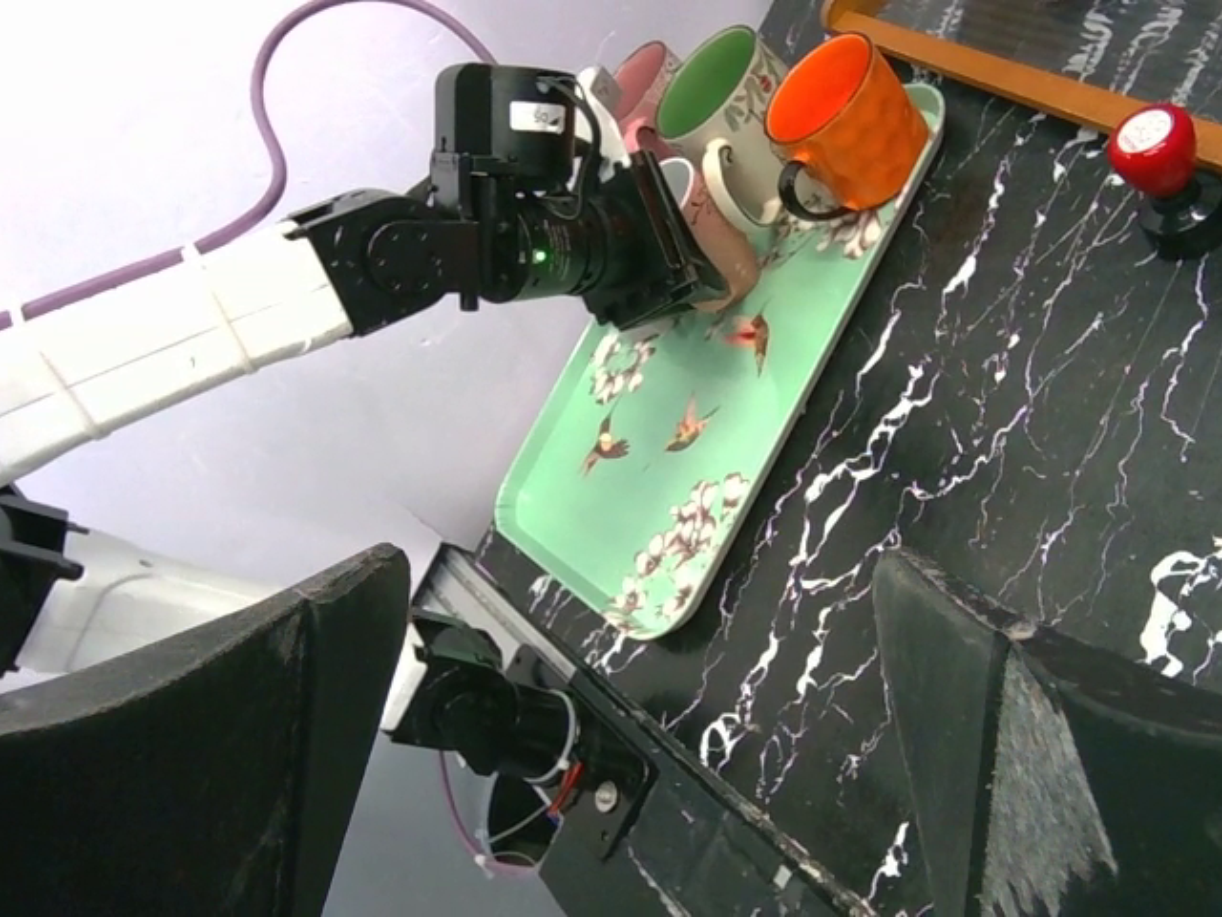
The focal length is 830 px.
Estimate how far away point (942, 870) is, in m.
0.114
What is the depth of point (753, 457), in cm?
57.7
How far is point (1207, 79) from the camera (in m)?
0.450
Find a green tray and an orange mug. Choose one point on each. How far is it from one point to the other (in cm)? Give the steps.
Green tray: pixel (627, 491), depth ~ 66.3 cm
Orange mug: pixel (844, 125), depth ~ 53.0 cm
Difference in the image plane ~ 28.2 cm
Depth difference = 66.3 - 53.0 = 13.3 cm
Total distance = sqrt(difference in the image plane**2 + depth difference**2) = sqrt(28.2**2 + 13.3**2) = 31.2 cm
